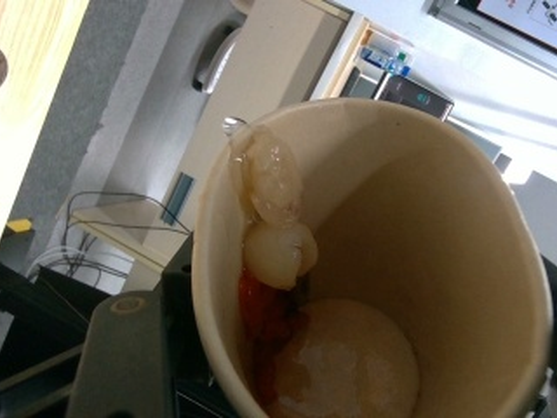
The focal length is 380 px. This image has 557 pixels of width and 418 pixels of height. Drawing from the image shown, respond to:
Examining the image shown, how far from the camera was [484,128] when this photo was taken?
1.754m

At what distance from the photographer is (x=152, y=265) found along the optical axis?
61.96 inches

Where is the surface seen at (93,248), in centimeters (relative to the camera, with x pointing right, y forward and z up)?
(-86.0, 183.9, -18.4)

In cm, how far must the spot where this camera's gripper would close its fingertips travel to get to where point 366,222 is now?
2.0

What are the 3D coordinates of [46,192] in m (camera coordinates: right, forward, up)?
(-0.836, 1.437, 0.060)

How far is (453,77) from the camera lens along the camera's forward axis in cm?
137.7

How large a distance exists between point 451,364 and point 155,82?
1.782m

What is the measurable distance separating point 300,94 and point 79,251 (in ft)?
4.048

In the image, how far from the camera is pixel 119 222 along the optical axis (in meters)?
1.697

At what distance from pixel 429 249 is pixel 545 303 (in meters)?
0.043

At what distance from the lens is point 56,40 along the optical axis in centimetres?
40.6

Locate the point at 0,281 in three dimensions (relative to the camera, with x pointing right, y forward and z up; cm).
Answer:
(-92.0, 133.4, -24.1)

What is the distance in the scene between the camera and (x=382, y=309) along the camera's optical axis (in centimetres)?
14.5

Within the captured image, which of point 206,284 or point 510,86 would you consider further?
point 510,86

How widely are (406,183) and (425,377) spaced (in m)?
0.061

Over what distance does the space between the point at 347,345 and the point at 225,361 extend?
0.247 ft

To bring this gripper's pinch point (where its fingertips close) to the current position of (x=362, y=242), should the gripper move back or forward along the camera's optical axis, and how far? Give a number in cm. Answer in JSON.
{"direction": "forward", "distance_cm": 2.2}

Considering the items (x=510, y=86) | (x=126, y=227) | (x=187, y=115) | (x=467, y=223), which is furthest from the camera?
(x=187, y=115)

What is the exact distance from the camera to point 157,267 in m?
1.566

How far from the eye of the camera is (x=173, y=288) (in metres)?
0.079

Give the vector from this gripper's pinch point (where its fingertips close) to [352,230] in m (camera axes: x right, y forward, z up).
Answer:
(0.007, 0.020, 0.001)

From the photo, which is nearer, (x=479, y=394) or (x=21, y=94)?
(x=479, y=394)

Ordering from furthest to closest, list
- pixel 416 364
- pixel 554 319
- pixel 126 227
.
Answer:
1. pixel 126 227
2. pixel 416 364
3. pixel 554 319

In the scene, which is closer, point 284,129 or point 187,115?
point 284,129

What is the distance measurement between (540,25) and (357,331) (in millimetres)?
1488

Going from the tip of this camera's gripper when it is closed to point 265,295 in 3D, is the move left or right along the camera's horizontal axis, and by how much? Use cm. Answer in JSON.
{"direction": "left", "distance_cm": 2.2}

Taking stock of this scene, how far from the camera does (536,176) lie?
6.721ft
